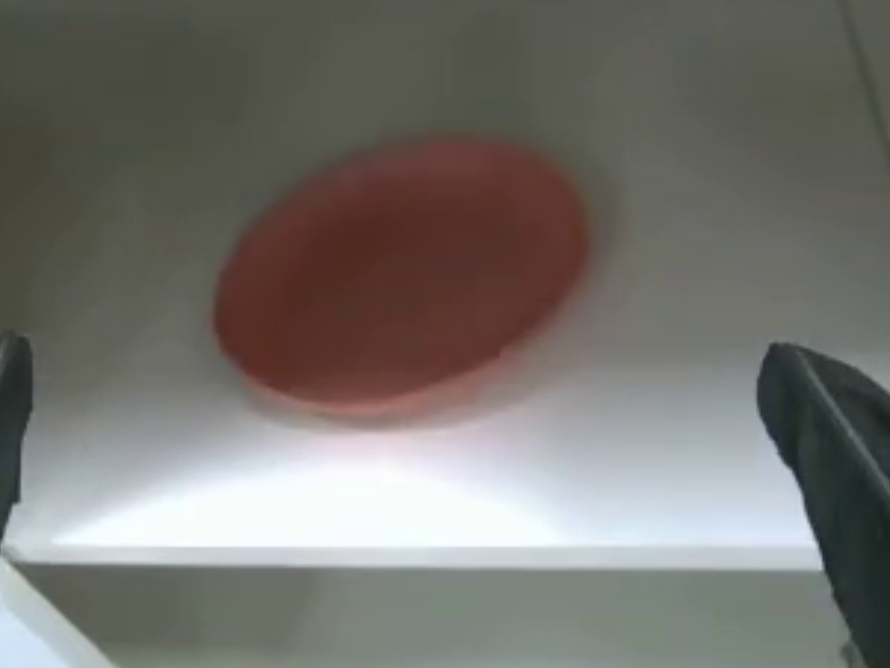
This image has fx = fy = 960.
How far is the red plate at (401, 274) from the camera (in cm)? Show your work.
Actual size ≈ 16.9 cm
Edges: (273, 397), (534, 148)
Apparent size = √((534 - 273)² + (397 - 148)²) = 361 px
Distance = focal length · actual size / apparent size = 960 · 16.9 / 361 = 44.9 cm
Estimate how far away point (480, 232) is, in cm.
43.9
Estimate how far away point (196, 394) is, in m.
0.44
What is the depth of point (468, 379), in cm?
38.5
